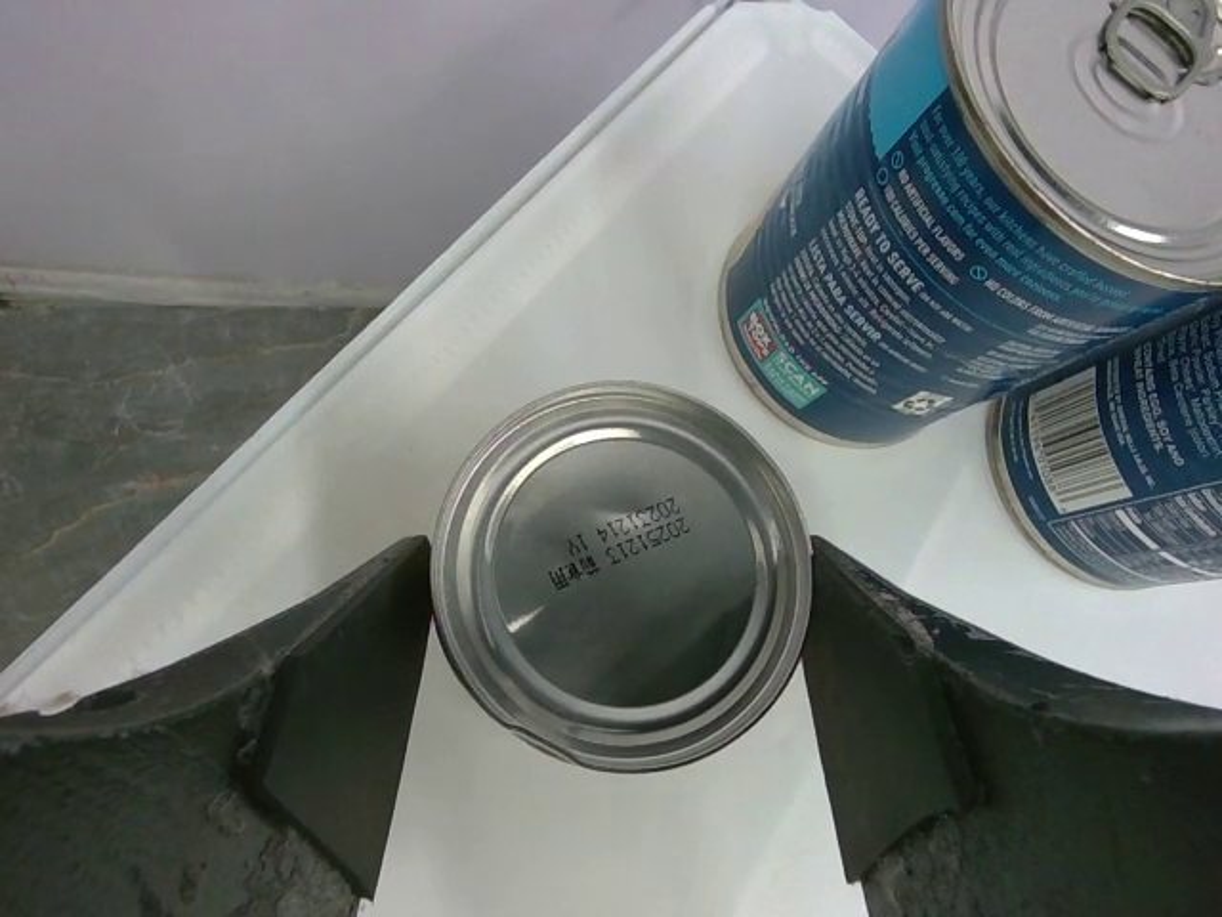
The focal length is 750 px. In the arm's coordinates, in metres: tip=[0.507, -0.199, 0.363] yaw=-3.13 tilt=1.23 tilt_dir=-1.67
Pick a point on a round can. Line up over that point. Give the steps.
Round can: pixel (621, 553)
Spot straight below the gripper: (611, 553)
Error right in the picture ≈ -0.003 m
Error up in the picture ≈ -0.004 m
Picture right, in the arm's axes = (cos(yaw), sin(yaw)) = (cos(-3.13), sin(-3.13)) = (-1.000, -0.012)
Picture up, in the arm's axes = (-sin(yaw), cos(yaw)) = (0.012, -1.000)
Move = error right × picture right + error up × picture up = -0.003 × (-1.000, -0.012) + (-0.004) × (0.012, -1.000) = (0.003, 0.004) m
Goal = tip + move = (0.507, -0.199) + (0.003, 0.004) = (0.510, -0.195) m
Length of the move = √(0.003² + 0.004²) = 0.005 m
Already lined up (within 0.02 m)? 0.005 < 0.02, so yes
